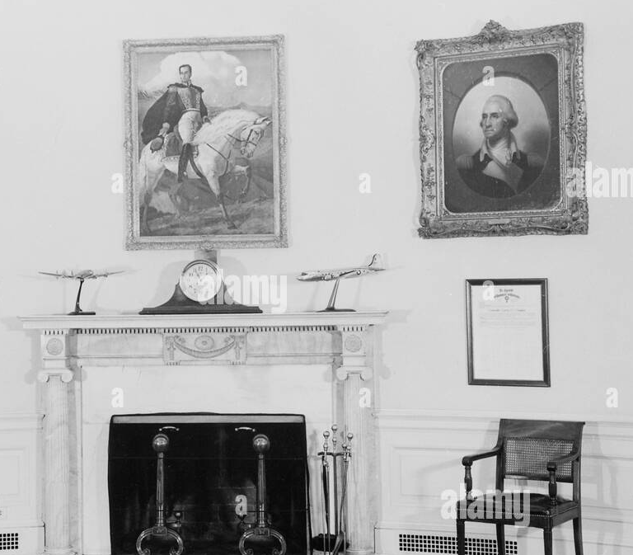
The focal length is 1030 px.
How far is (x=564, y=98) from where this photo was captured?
692cm

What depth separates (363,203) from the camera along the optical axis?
7.34 meters

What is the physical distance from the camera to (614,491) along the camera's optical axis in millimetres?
6726

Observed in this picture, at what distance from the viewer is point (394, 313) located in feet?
23.9

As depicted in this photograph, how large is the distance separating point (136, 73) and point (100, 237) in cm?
120

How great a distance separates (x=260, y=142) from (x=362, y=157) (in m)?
0.73

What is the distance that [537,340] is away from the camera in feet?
22.9

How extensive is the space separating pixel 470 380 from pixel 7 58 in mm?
3956

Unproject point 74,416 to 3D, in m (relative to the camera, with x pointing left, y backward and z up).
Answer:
(1.71, -7.17, -0.99)

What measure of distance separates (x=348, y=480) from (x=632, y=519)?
6.02 ft

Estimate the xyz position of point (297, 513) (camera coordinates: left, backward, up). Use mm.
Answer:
(129, -6855, -1582)

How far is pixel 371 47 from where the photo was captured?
7.35 meters

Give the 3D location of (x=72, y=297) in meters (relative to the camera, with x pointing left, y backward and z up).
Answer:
(1.76, -7.32, -0.14)

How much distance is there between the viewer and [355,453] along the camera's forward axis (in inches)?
278

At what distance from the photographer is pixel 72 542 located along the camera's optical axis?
7.05m

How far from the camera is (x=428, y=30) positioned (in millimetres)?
7279

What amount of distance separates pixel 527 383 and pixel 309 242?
1.79 m

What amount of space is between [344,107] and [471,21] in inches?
40.3
